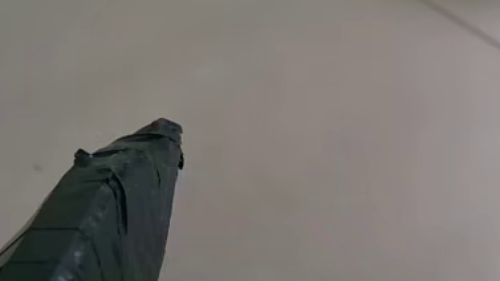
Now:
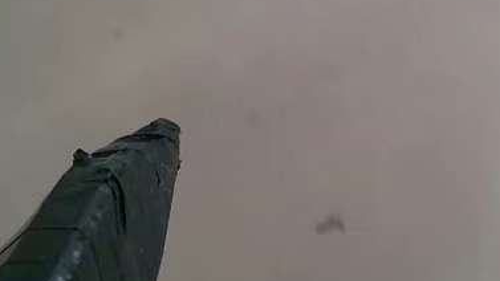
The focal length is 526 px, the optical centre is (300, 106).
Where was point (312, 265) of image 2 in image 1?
out of view
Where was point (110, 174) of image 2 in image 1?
on the gripper
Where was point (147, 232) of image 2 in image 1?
on the gripper
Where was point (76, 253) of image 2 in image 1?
on the gripper
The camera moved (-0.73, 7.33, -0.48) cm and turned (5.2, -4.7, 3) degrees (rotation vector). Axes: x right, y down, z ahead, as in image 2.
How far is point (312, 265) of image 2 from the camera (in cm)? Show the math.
Same point in image 1: out of view, so can't triangulate
Depth by eye ≈ 13.5 cm
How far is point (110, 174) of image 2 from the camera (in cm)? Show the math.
Same point in image 1: it moves with the camera, so can't triangulate
Depth by eye ≈ 7.4 cm
